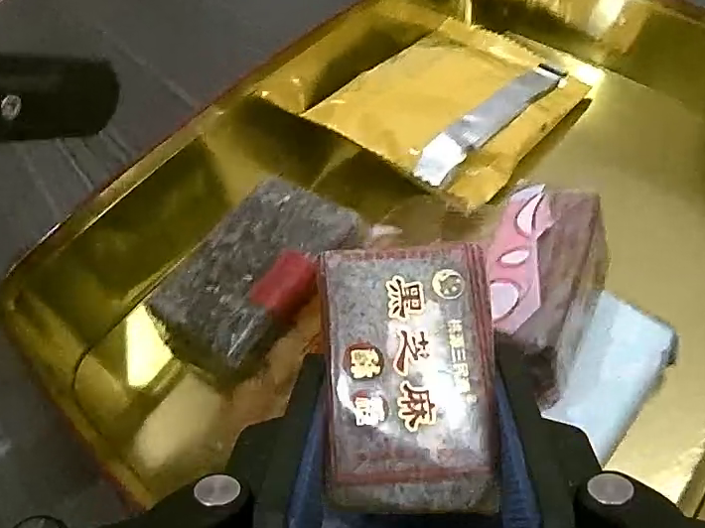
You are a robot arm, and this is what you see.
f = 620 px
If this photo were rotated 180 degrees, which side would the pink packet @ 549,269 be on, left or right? Left.
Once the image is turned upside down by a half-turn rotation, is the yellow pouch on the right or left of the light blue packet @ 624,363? Right.
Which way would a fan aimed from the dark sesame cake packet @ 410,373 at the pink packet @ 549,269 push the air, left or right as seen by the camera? Right.
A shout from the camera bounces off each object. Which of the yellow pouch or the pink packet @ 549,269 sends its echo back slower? The yellow pouch.
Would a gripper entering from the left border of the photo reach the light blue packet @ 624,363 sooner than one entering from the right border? No.
